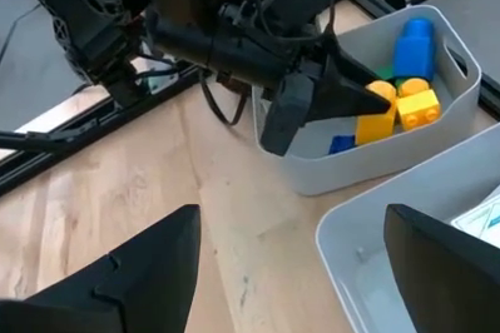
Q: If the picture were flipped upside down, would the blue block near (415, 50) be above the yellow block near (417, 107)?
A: no
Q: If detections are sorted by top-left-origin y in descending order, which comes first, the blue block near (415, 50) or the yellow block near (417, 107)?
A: the yellow block
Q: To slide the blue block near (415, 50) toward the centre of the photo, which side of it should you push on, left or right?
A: right
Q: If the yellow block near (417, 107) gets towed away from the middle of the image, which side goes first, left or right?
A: right
